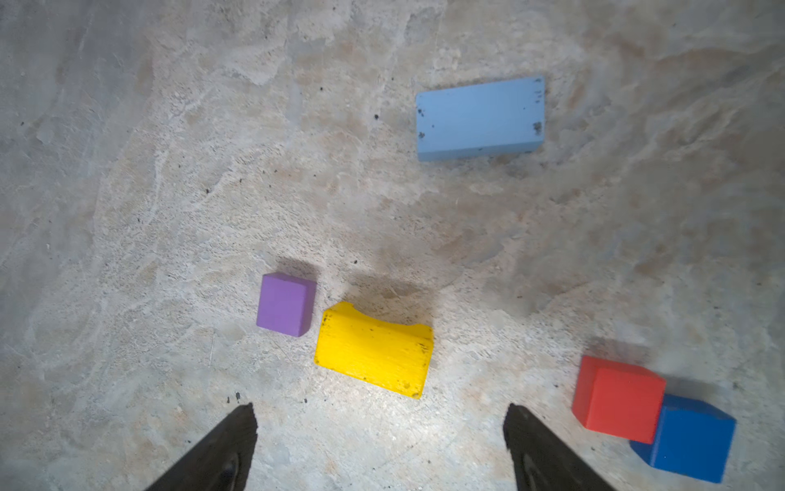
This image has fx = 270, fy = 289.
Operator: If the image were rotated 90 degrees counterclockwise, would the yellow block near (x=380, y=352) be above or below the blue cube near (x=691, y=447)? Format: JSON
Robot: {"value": "below"}
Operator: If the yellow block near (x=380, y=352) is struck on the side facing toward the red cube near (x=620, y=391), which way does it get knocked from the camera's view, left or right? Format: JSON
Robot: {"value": "left"}
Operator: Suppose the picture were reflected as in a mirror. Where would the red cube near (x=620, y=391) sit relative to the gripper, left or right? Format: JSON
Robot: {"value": "left"}
